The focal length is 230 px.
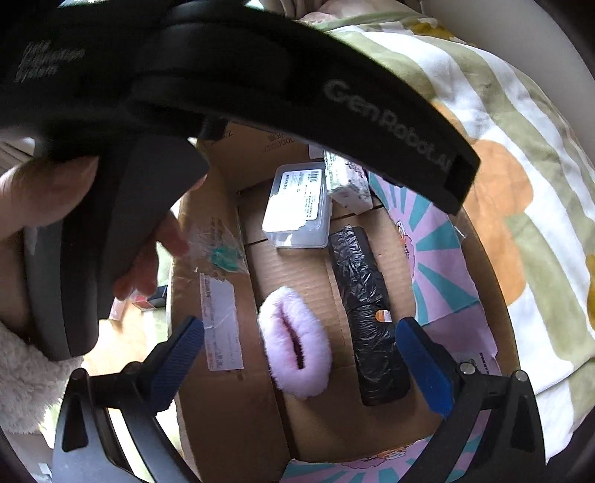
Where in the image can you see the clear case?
[297, 204]

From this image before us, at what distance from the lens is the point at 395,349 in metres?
0.142

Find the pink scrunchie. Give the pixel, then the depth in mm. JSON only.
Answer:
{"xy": [295, 340], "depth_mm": 150}

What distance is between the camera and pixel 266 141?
0.219 meters

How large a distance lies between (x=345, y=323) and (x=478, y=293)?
12.1 cm

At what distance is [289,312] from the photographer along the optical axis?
6.20 inches

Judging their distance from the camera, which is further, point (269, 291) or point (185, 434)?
point (269, 291)

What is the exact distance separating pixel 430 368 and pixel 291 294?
11.3cm

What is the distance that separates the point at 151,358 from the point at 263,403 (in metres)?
0.102

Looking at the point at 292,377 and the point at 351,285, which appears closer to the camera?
the point at 292,377

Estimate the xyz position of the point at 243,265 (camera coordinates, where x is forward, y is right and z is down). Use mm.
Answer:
(198, -48, 10)

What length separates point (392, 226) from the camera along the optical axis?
0.676ft

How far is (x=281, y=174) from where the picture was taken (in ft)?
0.752

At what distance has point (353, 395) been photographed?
0.503ft

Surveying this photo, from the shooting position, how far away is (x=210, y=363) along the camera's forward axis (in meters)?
0.121

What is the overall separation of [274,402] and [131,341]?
0.847ft

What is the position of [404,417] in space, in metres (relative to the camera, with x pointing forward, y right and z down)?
(0.132, 0.085, 0.131)

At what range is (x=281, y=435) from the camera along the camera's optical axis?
5.40 inches

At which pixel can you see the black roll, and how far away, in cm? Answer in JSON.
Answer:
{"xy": [366, 312], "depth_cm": 16.3}

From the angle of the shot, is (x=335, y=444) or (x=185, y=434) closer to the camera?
(x=185, y=434)
